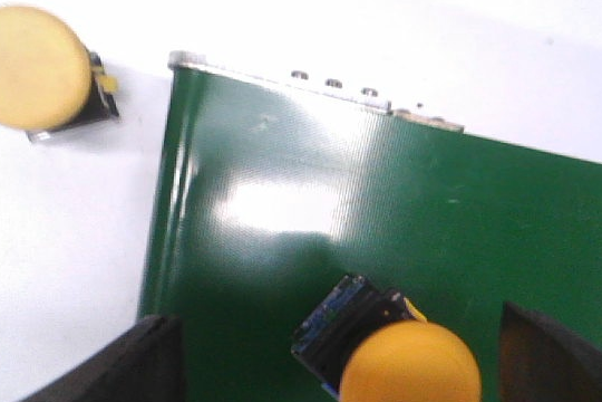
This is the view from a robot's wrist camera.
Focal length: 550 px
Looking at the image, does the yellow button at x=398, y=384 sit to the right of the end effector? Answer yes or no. yes
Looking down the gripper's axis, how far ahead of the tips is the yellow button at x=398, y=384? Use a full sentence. The along-axis distance from the fingertips to the yellow button at x=398, y=384 works out to 1.4 cm.
